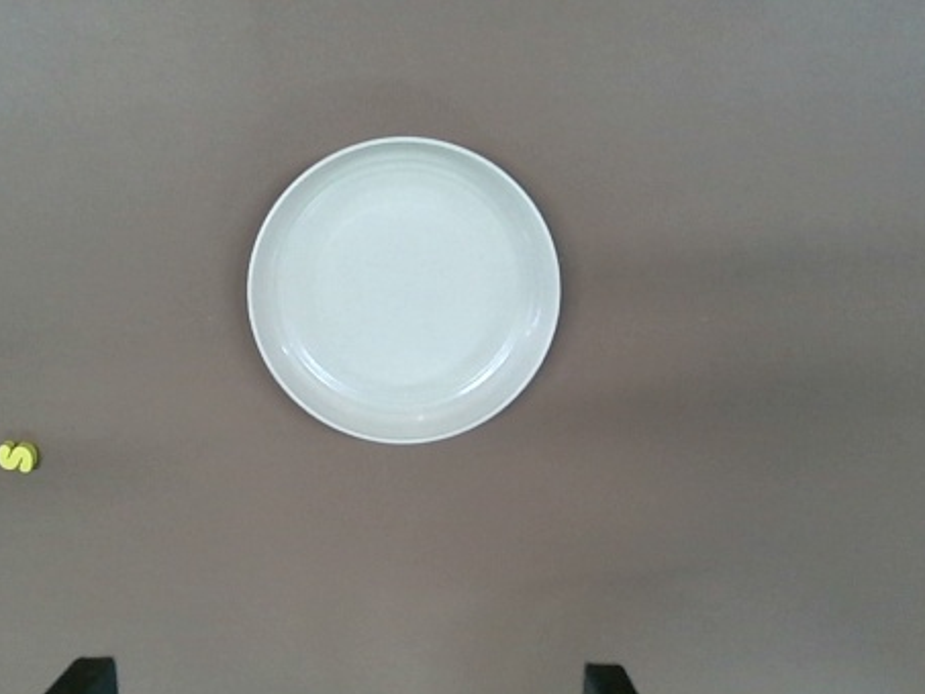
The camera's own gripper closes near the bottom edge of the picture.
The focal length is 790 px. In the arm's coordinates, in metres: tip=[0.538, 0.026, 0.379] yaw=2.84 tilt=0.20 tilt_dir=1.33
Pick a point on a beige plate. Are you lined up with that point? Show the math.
Beige plate: at (405, 288)
Going straight down, the gripper lands at: (379, 306)
Error right in the image ≈ 0.018 m
Error up in the image ≈ 0.011 m
Image right, in the arm's axes = (cos(yaw), sin(yaw)) = (cos(2.84), sin(2.84)) = (-0.955, 0.297)
Image up, in the arm's axes = (-sin(yaw), cos(yaw)) = (-0.297, -0.955)
Move = error right × image right + error up × image up = 0.018 × (-0.955, 0.297) + 0.011 × (-0.297, -0.955) = (-0.020, -0.005) m
New position = tip + move = (0.538, 0.026) + (-0.020, -0.005) = (0.518, 0.021) m
Distance to move = √((-0.020)² + (-0.005)²) = 0.021 m
Lined up (within 0.02 m)? 0.021 ≥ 0.02, so no
